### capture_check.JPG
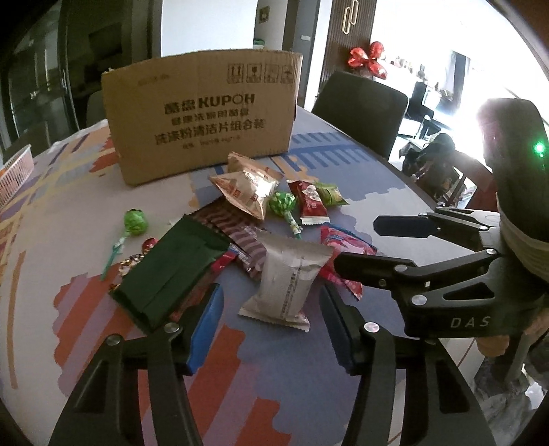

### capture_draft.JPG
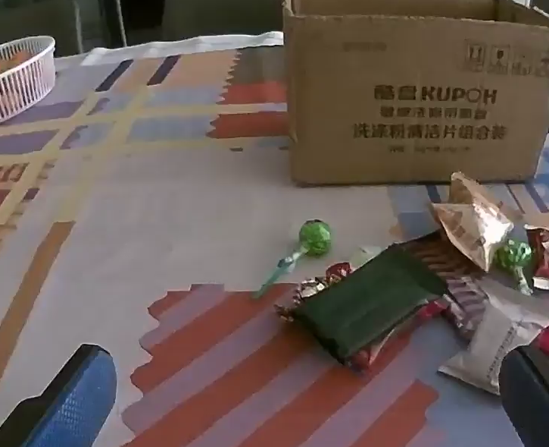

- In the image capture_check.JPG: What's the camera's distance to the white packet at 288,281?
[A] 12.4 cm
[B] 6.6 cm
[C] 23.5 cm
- A
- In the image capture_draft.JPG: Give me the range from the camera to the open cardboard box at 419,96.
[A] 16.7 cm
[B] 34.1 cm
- B
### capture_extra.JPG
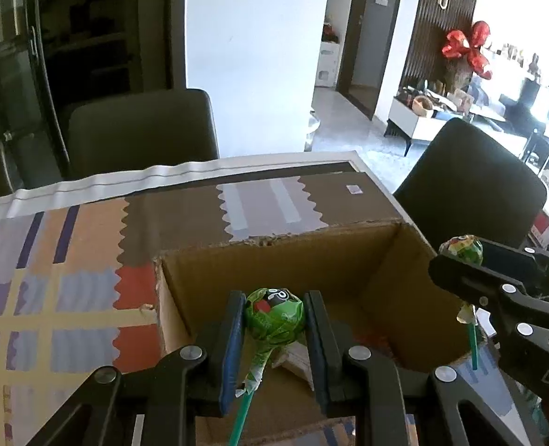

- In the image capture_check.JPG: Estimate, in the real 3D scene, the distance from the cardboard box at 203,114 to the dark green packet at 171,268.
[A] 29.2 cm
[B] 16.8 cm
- B
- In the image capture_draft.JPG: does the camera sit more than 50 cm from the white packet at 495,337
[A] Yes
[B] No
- B
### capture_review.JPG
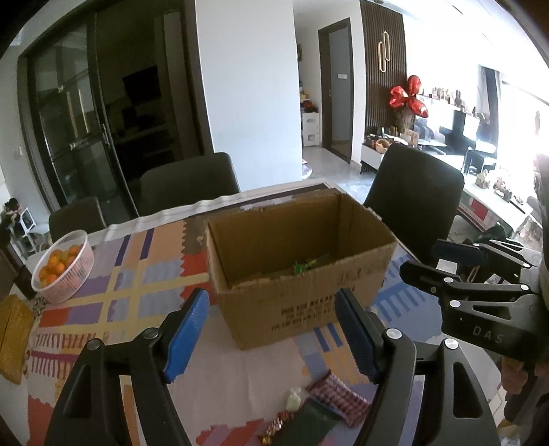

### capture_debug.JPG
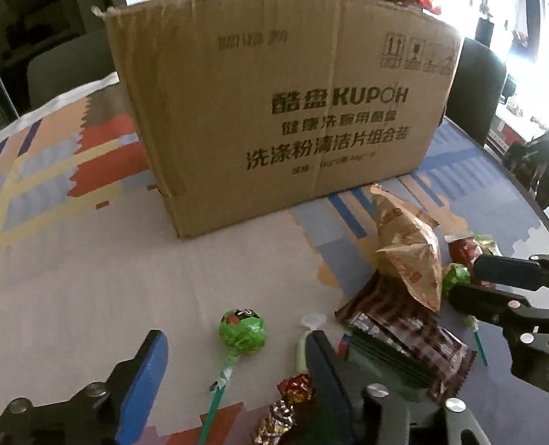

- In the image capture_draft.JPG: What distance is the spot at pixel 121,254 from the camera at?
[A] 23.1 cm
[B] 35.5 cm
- B
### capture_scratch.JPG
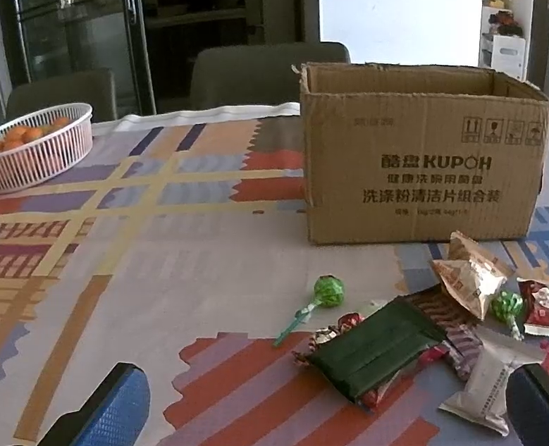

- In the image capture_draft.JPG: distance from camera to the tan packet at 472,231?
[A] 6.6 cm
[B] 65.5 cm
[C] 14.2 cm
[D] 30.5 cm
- D
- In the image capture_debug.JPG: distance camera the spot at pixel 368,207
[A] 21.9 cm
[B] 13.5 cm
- A
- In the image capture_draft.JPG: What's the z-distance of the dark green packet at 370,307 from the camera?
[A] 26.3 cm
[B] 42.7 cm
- A
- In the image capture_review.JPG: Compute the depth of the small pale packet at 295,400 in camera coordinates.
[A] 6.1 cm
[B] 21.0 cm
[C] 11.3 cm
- B
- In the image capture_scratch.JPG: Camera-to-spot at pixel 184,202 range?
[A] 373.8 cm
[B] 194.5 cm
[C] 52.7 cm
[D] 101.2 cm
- C
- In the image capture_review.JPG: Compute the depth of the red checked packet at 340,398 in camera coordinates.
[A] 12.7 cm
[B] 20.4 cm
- B
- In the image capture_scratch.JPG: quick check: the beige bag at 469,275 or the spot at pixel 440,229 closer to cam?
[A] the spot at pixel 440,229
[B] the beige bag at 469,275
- B
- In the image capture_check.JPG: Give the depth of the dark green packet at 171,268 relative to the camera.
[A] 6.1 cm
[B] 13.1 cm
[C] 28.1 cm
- B
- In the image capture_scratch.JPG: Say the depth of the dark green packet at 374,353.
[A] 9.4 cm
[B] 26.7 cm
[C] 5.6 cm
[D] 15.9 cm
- B
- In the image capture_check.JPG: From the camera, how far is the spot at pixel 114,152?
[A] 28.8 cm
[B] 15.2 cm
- A
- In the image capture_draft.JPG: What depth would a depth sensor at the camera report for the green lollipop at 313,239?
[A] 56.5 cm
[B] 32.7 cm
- B
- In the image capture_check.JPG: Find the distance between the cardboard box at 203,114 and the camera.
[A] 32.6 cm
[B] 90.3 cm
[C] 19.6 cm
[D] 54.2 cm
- C
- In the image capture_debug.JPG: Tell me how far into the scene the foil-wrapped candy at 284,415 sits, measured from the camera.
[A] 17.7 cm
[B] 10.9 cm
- B
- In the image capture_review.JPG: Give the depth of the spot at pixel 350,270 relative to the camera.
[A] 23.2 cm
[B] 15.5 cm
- A
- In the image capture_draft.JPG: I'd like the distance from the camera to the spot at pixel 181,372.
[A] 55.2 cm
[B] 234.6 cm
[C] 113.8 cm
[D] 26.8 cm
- D
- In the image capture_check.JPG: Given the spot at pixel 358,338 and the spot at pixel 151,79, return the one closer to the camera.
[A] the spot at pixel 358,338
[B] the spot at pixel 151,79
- A
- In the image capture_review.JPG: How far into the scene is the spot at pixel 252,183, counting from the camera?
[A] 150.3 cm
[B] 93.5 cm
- A
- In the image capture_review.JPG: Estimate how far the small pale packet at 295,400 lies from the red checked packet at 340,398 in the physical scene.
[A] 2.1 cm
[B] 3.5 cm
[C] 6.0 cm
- C
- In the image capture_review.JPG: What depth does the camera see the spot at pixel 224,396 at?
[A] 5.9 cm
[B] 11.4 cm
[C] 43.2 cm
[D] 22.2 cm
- D
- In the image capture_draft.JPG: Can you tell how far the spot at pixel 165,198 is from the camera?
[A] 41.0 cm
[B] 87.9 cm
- A
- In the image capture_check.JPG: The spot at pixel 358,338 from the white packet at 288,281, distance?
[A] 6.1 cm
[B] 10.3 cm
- A
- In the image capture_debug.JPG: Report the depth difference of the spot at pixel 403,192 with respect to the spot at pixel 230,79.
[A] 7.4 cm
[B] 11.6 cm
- B
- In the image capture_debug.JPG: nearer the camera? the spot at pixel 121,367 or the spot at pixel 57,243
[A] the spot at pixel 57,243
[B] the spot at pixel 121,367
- B
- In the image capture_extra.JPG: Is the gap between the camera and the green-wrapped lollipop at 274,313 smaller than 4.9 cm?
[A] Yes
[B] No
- B
